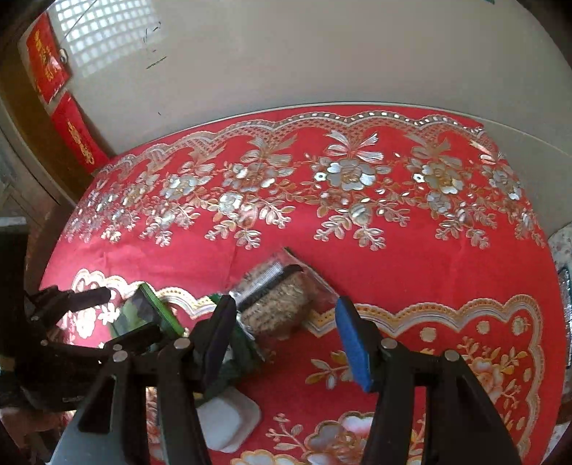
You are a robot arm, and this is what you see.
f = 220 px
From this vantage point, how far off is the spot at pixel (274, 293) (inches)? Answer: about 5.4 inches
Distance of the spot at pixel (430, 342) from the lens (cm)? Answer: about 11.4 centimetres
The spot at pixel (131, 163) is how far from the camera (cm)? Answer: about 36.5 centimetres
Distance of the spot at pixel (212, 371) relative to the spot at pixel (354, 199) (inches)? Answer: about 6.8 inches
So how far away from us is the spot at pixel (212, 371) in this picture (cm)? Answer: about 6.7 centimetres
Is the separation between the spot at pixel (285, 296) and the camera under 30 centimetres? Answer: yep
